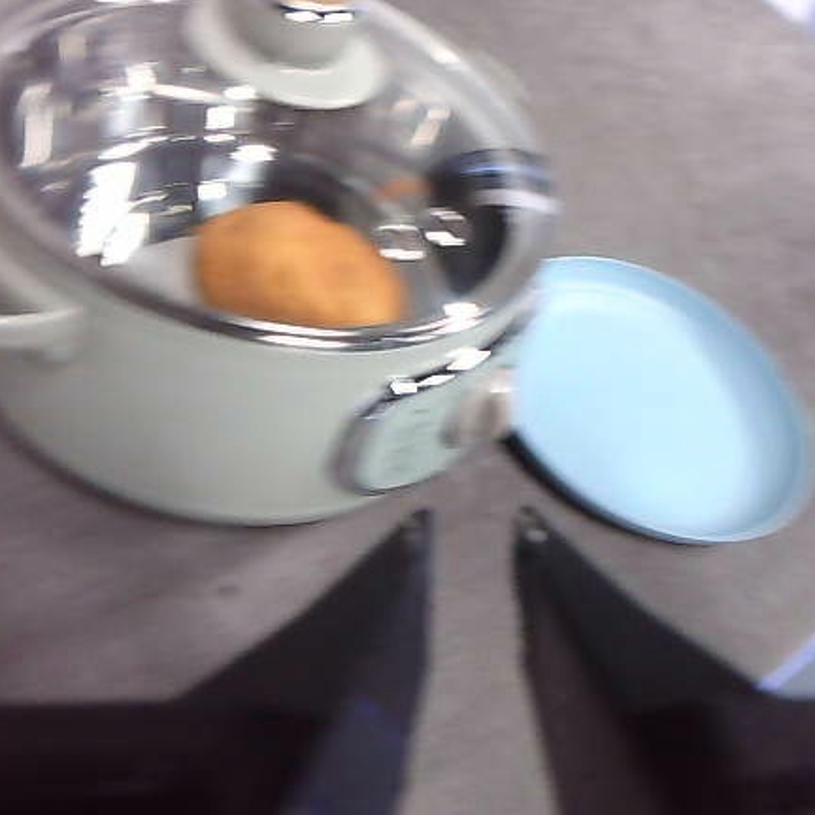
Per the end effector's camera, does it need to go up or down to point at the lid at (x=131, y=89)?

Up, in its own frame.

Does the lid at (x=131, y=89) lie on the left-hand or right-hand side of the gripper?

For the lid at (x=131, y=89), it's left.

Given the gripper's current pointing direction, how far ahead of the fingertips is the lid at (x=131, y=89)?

Still 11.2 inches.

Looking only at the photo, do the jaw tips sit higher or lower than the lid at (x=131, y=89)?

The jaw tips are lower in the photo.

